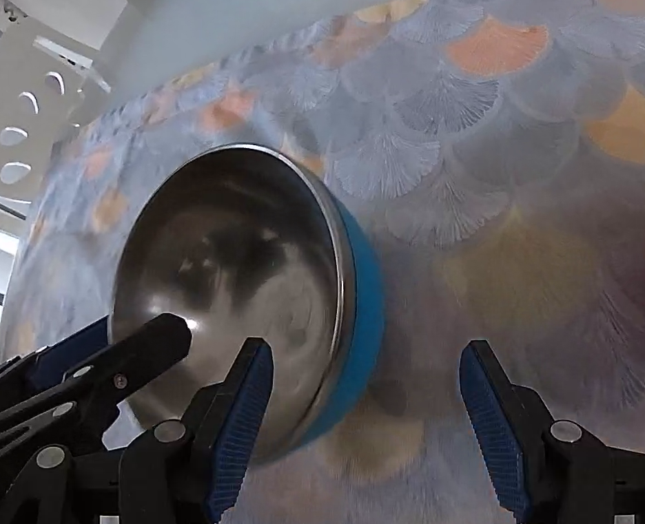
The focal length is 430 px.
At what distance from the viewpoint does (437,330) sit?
163mm

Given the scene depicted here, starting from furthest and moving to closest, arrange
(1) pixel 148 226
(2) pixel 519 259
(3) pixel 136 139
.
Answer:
(3) pixel 136 139
(1) pixel 148 226
(2) pixel 519 259

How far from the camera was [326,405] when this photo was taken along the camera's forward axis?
116mm

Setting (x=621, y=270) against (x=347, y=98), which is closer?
(x=621, y=270)

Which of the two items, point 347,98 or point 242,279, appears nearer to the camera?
point 242,279

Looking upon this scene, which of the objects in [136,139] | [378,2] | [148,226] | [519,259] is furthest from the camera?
[136,139]

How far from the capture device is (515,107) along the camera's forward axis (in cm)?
17.6

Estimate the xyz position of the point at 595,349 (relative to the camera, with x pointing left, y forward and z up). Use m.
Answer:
(-0.097, 0.128, -0.033)

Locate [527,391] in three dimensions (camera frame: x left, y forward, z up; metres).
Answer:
(-0.048, 0.089, -0.032)

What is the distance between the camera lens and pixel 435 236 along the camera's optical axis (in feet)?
0.578

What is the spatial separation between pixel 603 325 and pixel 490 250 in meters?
0.055

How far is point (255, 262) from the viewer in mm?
176

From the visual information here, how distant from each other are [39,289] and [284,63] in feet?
1.104

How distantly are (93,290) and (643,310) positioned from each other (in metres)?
0.355

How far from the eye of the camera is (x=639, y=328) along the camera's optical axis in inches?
4.73

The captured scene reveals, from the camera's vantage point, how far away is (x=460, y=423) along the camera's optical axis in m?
0.146

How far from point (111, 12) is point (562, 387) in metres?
0.877

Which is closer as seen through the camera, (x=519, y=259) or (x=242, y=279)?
(x=519, y=259)

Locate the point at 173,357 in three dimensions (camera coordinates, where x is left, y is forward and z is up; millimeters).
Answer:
(56, 149, -36)

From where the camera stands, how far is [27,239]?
1.478ft

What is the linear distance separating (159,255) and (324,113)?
4.93 inches

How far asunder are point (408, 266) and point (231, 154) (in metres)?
0.086

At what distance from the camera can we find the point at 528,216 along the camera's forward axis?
0.515 feet
